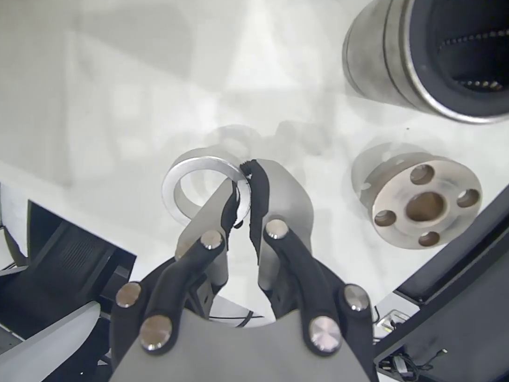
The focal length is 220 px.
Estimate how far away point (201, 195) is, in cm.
16.6
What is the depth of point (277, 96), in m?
0.13
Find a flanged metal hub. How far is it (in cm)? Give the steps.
Pixel: (425, 208)
Edges: (372, 223), (474, 173)
Apparent size = sqrt((474 - 372)**2 + (223 - 173)**2) = 114 px
Physical size ~ 5.6 cm
Depth = focal length * physical size / apparent size = 220 * 5.6 / 114 = 10.8 cm
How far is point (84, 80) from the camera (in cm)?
14.5
